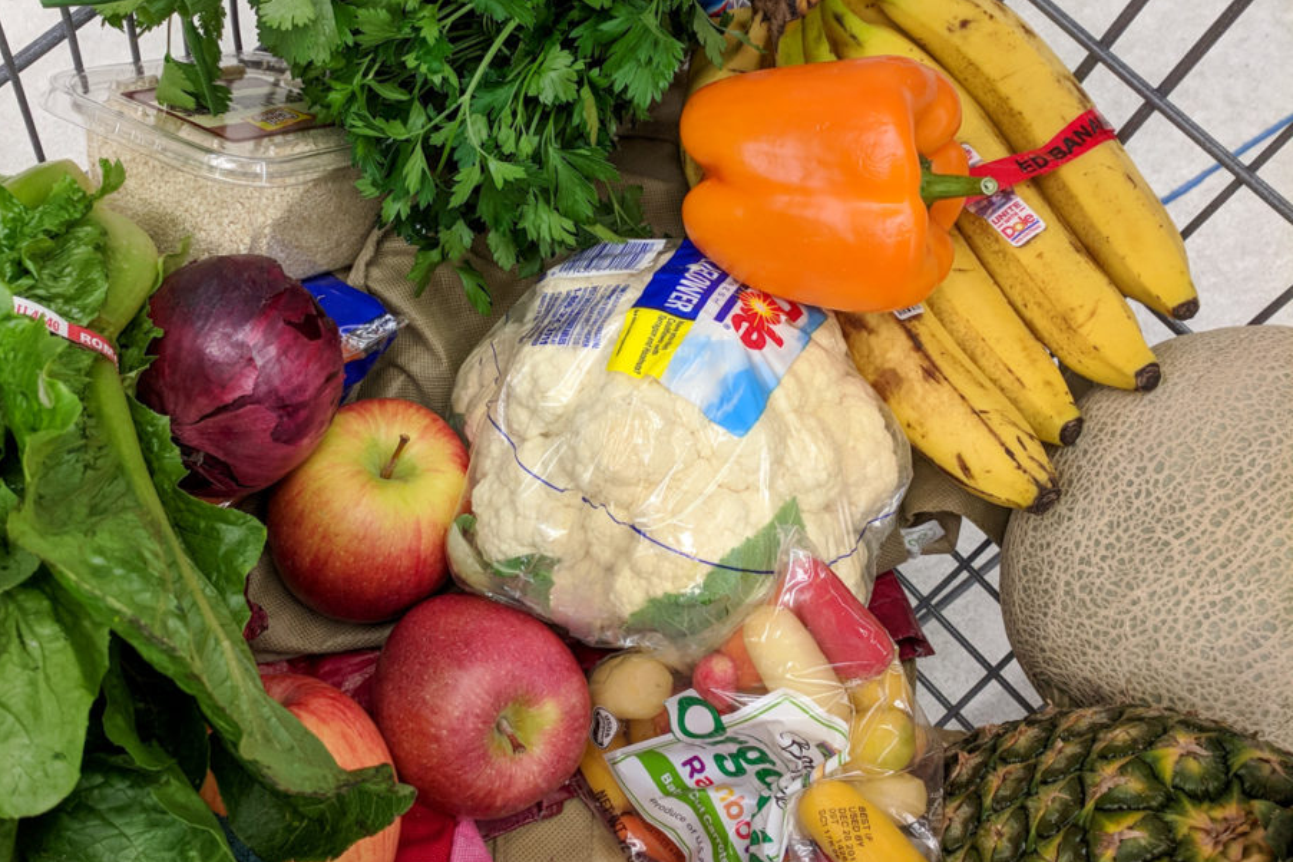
Would the plastic wrap on cauliflower near column 664, row 448 go between two walls 300 millimetres apart? (Y/N) Answer: Y
How far is the plastic wrap on cauliflower near column 664, row 448 from me, looking through this camera? No need to be exact. Answer: 604 millimetres
Before I do anything, I need to know how wide the orange bell pepper near column 829, row 181 is. No need to be exact. Answer: 90 millimetres
